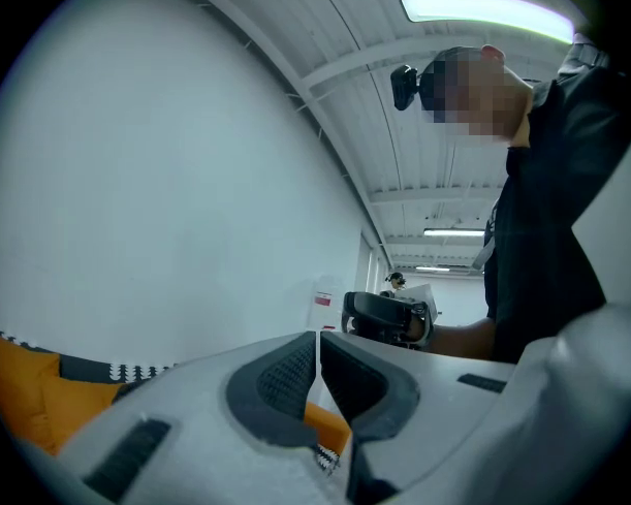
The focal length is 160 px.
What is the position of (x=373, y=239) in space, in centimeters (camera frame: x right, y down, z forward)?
(122.6, -29.0, 320.5)

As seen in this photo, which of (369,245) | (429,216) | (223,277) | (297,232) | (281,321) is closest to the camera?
(223,277)

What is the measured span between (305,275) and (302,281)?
0.060 meters

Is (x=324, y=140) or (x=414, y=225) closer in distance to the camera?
(x=324, y=140)

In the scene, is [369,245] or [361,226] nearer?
[361,226]

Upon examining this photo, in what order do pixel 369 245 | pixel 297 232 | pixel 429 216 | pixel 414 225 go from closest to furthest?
pixel 297 232, pixel 429 216, pixel 414 225, pixel 369 245

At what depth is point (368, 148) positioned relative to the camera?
5.028 ft

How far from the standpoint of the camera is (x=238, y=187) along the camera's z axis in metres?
0.739

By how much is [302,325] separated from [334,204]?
48.60 inches

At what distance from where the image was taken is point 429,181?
1.707m

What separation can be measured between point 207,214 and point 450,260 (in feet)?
17.524

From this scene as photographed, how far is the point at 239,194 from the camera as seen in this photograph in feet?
2.446

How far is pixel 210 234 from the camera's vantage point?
2.062 feet

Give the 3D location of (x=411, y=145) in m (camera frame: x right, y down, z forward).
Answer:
(1.016, -1.154, 1.335)

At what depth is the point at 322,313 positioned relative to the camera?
1129mm

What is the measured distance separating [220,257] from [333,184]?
1.376 meters

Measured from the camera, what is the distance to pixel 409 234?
3.230m

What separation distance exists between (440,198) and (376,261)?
2281 mm

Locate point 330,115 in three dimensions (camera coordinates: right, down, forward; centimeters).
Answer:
(14.6, -130.8, 121.8)

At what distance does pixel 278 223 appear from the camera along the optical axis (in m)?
0.985

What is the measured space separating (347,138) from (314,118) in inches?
16.00

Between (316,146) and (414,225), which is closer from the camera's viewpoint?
(316,146)

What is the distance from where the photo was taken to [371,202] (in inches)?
87.20
